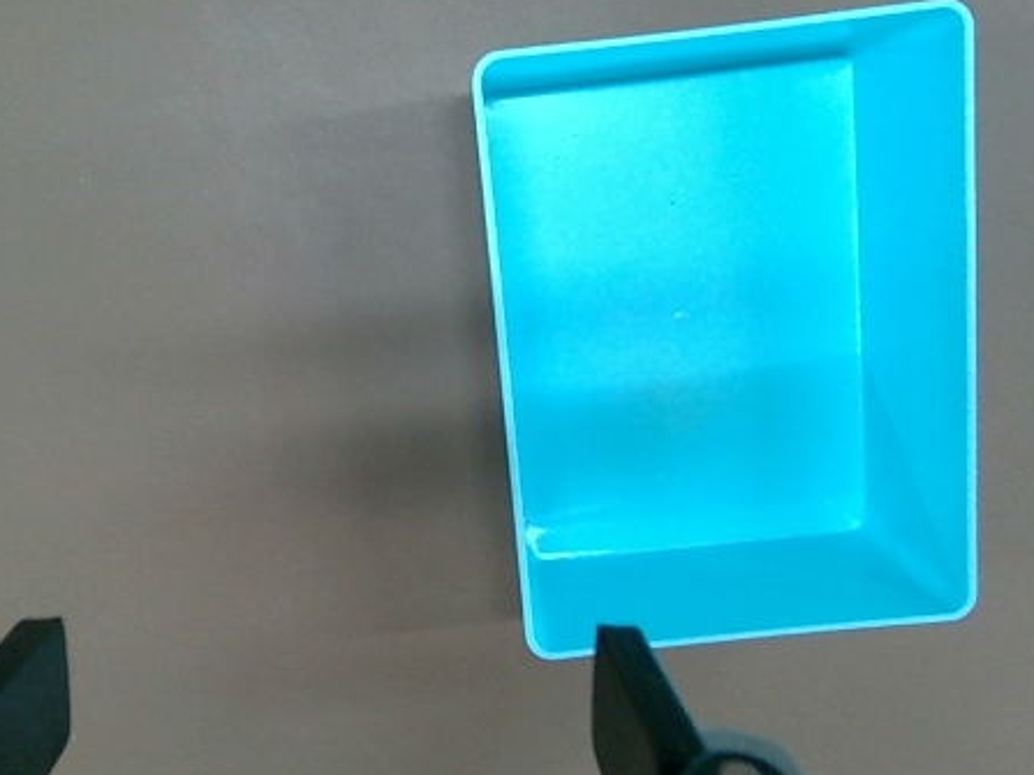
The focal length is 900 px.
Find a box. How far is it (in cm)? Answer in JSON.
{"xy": [729, 355], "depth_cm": 55.4}
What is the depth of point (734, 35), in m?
0.440
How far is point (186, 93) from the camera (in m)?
0.537
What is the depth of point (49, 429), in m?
0.572
